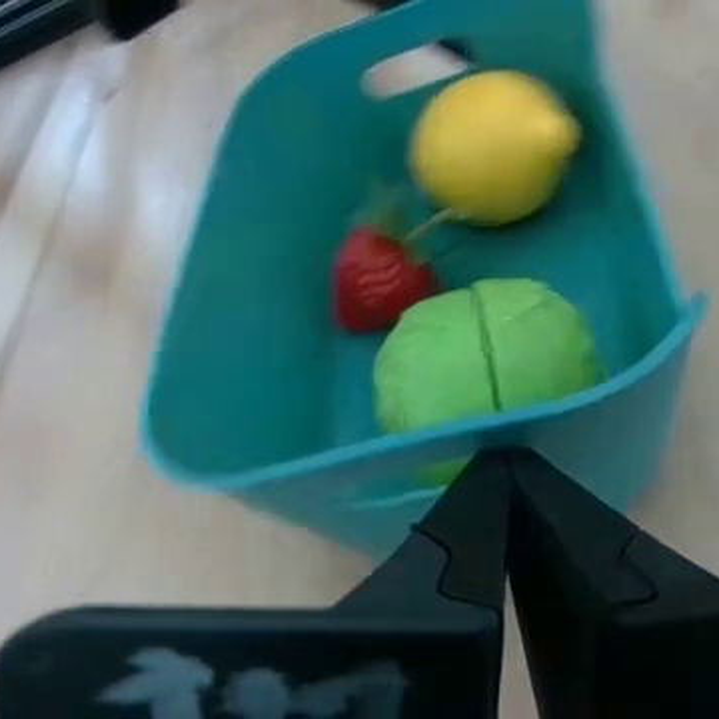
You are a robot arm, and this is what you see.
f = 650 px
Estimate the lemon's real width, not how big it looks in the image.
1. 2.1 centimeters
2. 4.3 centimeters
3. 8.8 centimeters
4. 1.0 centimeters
2
